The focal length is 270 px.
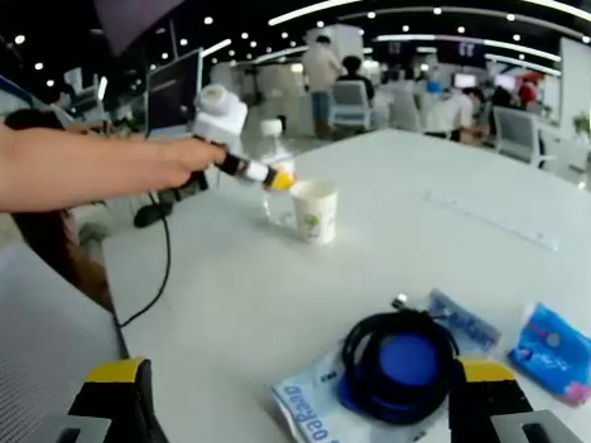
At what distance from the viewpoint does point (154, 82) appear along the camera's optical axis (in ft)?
2.50

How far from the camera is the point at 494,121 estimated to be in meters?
1.80

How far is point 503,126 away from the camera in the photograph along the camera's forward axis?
66.12 inches

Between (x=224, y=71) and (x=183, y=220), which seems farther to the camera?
(x=224, y=71)

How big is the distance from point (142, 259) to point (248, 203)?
0.818 ft

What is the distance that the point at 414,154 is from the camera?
788mm

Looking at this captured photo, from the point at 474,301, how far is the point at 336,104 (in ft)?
9.52

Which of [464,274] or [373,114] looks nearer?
[464,274]

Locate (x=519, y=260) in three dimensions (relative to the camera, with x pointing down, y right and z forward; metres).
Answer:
(0.051, 0.353, 0.310)

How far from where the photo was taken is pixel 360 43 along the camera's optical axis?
3.50 m

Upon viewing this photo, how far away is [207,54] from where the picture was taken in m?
4.14

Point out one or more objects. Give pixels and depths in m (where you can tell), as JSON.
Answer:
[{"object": "blue tissue pack", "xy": [563, 352]}, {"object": "small blue packet", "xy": [462, 318], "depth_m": 0.223}, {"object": "white packet", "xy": [323, 422], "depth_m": 0.164}, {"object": "cup", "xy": [316, 213], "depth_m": 0.381}, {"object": "black coiled cable", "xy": [399, 362]}, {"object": "bottle", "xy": [277, 194]}]

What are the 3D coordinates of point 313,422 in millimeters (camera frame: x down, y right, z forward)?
(152, 14, 163)

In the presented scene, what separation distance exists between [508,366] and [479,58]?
3.30m

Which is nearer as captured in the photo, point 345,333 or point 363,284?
point 345,333

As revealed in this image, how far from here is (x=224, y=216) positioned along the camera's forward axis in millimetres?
530

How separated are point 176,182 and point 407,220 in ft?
1.22

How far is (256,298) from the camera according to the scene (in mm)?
320
